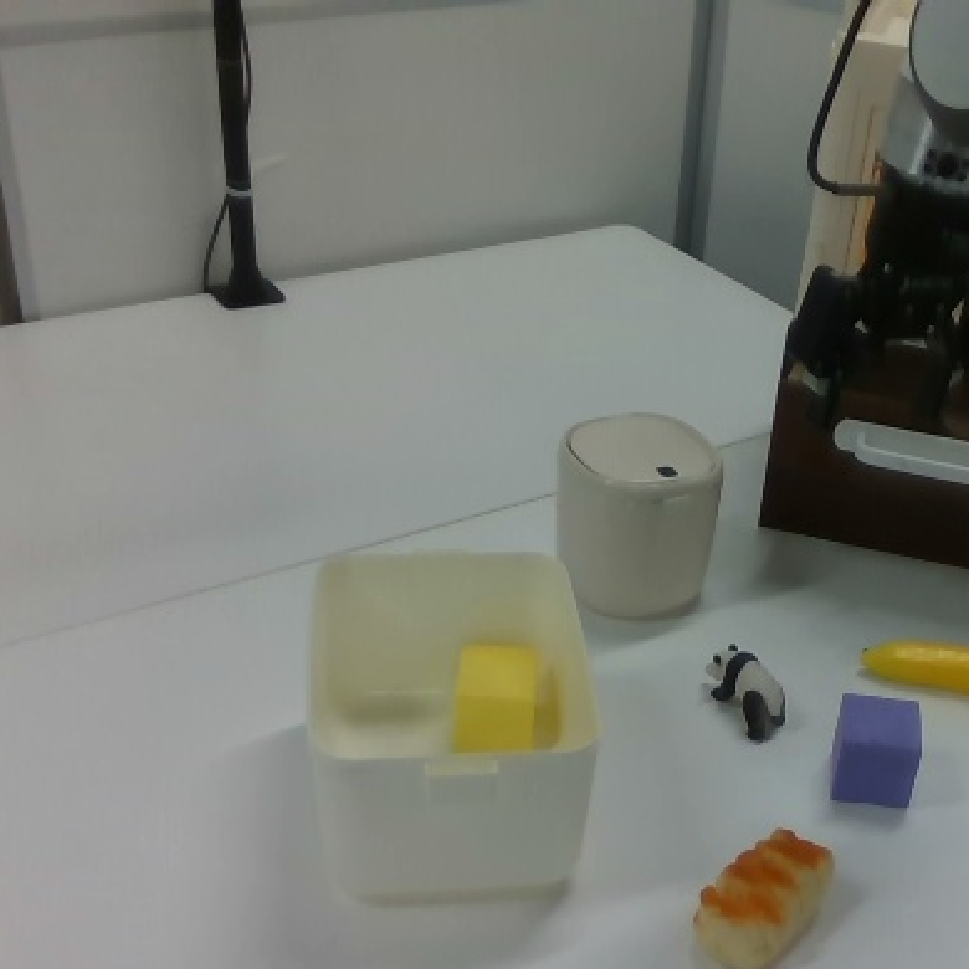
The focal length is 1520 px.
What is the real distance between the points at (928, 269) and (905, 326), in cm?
5.3
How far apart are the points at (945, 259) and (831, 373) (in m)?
0.098
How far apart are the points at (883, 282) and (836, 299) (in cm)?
3.5
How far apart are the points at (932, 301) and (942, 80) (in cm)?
22.6
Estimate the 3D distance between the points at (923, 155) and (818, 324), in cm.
11.6
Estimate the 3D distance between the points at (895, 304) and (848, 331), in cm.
3.4
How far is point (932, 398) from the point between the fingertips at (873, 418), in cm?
4.6
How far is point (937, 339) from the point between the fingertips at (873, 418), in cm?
6.6
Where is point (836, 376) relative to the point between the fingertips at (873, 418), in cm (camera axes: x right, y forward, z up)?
-3.1, -5.5, 2.0
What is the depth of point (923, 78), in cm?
74.8
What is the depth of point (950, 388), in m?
1.007
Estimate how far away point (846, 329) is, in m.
0.952
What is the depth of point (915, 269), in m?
0.909
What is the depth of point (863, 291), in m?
0.929
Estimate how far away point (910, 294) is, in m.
0.940
